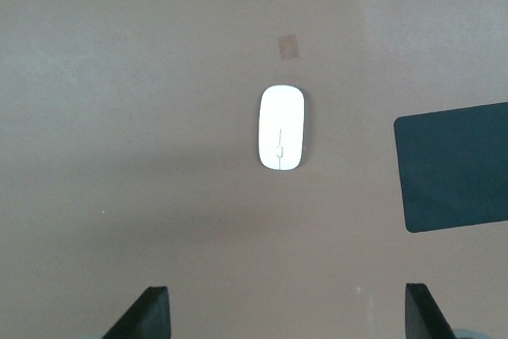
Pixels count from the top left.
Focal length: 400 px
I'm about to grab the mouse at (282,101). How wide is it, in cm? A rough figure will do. 6 cm
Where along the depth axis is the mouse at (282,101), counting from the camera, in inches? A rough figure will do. 21 in
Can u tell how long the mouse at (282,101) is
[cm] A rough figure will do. 11 cm
